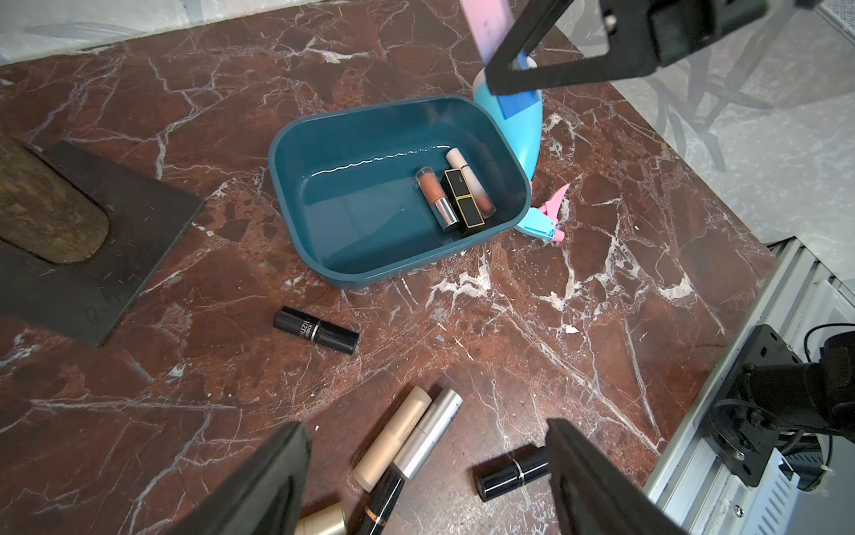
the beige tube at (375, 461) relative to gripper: left 4.1 cm, down 15.6 cm, forward 8.9 cm
